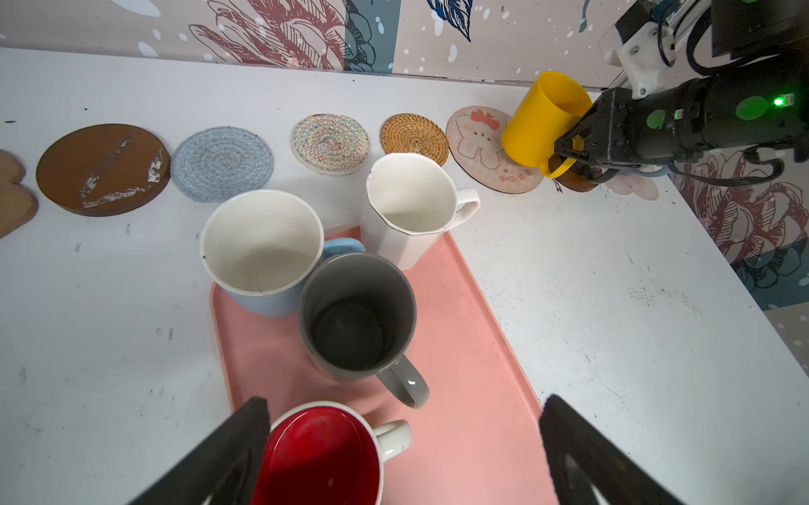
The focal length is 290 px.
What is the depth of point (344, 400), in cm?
26.9
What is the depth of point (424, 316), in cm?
32.3
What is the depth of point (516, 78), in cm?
60.9
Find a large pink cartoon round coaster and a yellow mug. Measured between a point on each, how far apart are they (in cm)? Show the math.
Large pink cartoon round coaster: pixel (476, 125), depth: about 48.8 cm
Yellow mug: pixel (552, 106), depth: about 35.0 cm
Offset across the image: about 6.7 cm
Depth offset = 48.8 - 35.0 = 13.8 cm
Straight-line distance = sqrt(offset across the image^2 + depth offset^2) = sqrt(6.7^2 + 13.8^2) = 15.3 cm
